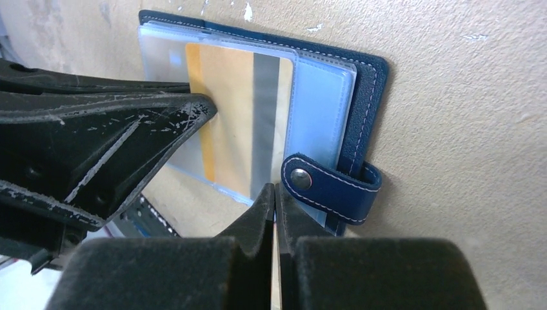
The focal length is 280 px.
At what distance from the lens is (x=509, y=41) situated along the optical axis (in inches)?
3.00

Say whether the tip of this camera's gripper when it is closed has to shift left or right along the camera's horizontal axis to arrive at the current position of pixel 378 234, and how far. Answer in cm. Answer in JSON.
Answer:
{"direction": "right", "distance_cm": 4.7}

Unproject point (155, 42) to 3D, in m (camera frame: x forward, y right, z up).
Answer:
(0.159, -0.071, 0.067)

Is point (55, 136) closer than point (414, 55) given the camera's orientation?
No

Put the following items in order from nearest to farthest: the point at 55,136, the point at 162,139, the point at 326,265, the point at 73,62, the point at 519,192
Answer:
the point at 326,265 → the point at 519,192 → the point at 55,136 → the point at 162,139 → the point at 73,62

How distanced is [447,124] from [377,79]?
2.8 cm

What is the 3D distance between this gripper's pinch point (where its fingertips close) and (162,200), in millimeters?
177

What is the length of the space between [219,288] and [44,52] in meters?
0.45

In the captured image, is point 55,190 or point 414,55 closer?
point 414,55

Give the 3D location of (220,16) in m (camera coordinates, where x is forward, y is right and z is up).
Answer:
(0.139, -0.029, 0.072)

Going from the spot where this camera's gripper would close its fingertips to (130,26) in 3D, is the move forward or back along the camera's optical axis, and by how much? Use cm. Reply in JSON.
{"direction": "forward", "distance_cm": 4.6}

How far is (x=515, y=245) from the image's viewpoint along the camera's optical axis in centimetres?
9.4

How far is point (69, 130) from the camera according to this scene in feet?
0.38

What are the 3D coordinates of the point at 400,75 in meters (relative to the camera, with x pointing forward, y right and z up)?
(0.097, 0.042, 0.029)

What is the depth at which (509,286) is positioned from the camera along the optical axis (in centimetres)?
10.1

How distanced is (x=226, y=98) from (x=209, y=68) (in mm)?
17

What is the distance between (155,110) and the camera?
13.1cm

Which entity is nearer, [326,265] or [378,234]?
[326,265]

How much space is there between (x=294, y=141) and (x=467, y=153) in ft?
0.22

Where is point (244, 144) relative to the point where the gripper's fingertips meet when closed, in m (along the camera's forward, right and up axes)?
(0.002, -0.017, 0.023)

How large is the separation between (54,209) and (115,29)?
0.15 m

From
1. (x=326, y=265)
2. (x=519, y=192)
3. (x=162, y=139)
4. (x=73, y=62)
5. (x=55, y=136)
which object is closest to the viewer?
(x=326, y=265)

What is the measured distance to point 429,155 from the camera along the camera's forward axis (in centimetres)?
10.1

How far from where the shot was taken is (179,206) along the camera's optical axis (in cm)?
26.3

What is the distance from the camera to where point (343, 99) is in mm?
107

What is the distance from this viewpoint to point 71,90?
122 mm

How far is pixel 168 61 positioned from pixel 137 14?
0.06 metres
